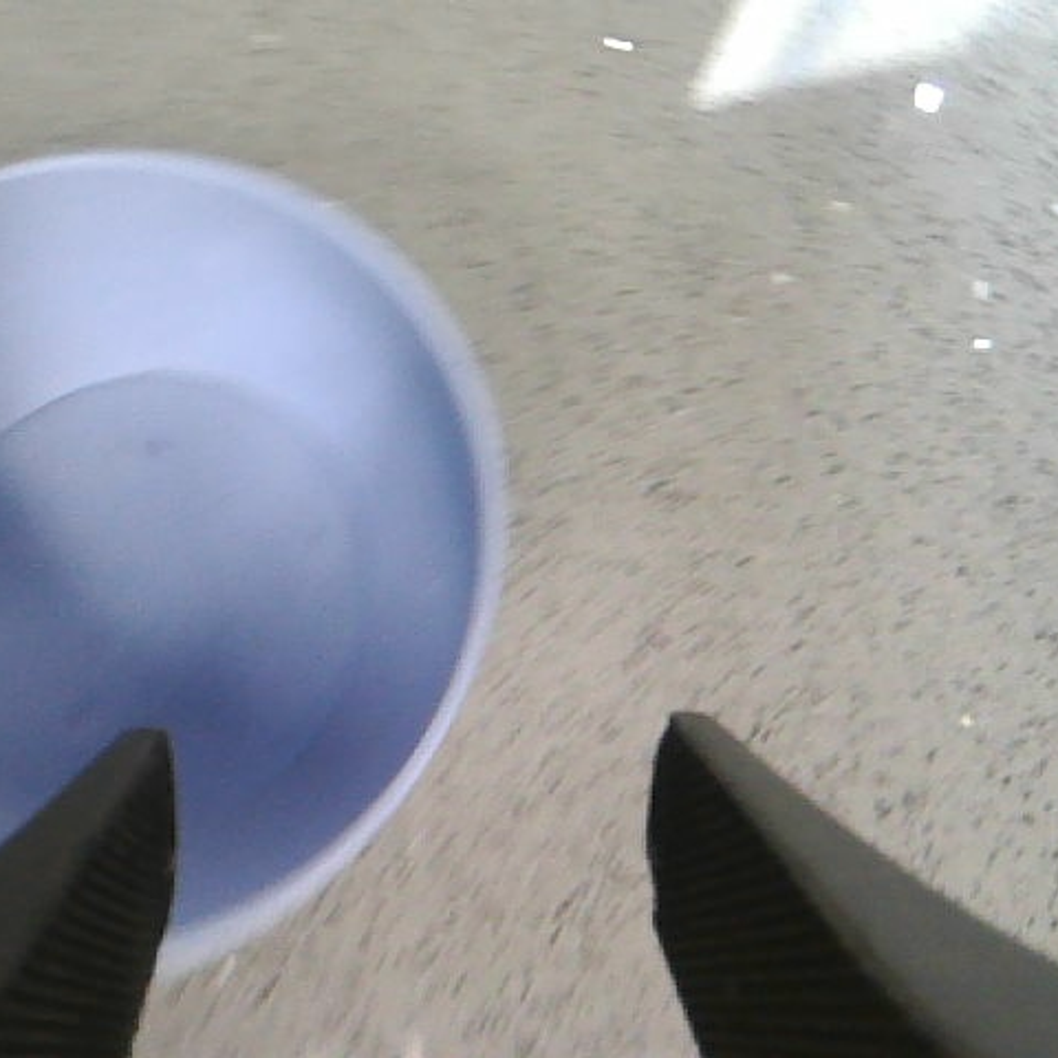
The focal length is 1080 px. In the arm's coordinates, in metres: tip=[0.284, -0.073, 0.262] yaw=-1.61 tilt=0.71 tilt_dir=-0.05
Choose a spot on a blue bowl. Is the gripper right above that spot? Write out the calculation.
Blue bowl: at (113, 441)
Going straight down, the gripper lands at: (420, 851)
Error right in the picture ~ -0.074 m
Error up in the picture ~ 0.098 m
Picture right, in the arm's axes = (cos(yaw), sin(yaw)) = (cos(-1.61), sin(-1.61)) = (-0.039, -0.999)
Picture up, in the arm's axes = (-sin(yaw), cos(yaw)) = (0.999, -0.039)
Move = error right * picture right + error up * picture up = -0.074 * (-0.039, -0.999) + 0.098 * (0.999, -0.039) = (0.101, 0.070) m
Goal = tip + move = (0.284, -0.073) + (0.101, 0.070) = (0.385, -0.003) m
Distance to move = sqrt(0.101**2 + 0.070**2) = 0.123 m
Lined up (within 0.02 m)? 0.123 >= 0.02, so no
